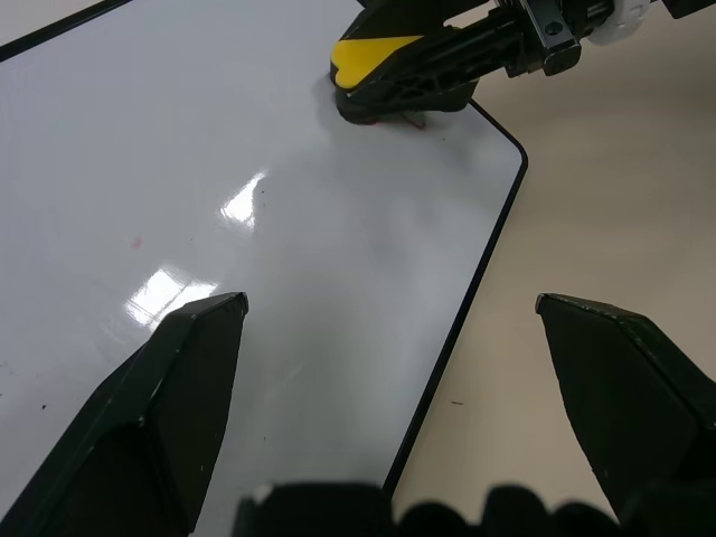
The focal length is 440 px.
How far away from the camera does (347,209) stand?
0.172 metres

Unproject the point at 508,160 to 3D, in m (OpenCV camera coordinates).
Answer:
(0.078, -0.057, 0.227)

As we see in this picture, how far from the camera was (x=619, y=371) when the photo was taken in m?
0.073

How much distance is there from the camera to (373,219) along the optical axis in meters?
0.176

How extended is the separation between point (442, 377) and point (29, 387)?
0.400 feet

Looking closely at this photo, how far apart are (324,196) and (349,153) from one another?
0.027 m

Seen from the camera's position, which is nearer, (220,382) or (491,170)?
(220,382)

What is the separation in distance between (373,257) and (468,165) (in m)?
0.081

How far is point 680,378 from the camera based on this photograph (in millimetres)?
64

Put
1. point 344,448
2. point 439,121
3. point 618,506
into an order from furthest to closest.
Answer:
point 439,121, point 344,448, point 618,506

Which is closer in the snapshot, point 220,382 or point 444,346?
point 220,382

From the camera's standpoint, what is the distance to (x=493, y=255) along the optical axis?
19.7 centimetres

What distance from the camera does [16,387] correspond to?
100 mm

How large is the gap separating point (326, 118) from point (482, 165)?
0.082m

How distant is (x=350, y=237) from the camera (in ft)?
0.550

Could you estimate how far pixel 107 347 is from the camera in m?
0.111

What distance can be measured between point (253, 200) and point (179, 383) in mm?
97

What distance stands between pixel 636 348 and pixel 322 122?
0.494 feet

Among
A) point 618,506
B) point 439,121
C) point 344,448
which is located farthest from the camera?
point 439,121

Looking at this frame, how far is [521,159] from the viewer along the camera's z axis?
230 millimetres

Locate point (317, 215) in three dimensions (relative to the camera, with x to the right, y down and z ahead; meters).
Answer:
(-0.015, -0.020, 0.164)

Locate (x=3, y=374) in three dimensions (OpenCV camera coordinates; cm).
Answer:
(-8.2, 2.4, 10.0)

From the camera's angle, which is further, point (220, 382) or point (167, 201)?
point (167, 201)
